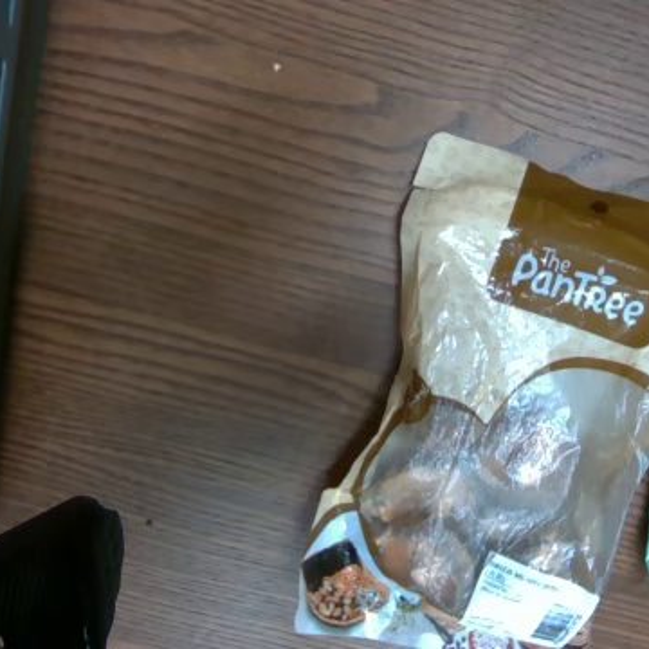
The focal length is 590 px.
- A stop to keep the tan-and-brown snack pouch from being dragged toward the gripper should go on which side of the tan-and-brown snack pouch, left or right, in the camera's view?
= left
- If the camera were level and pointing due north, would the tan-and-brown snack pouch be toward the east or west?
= east
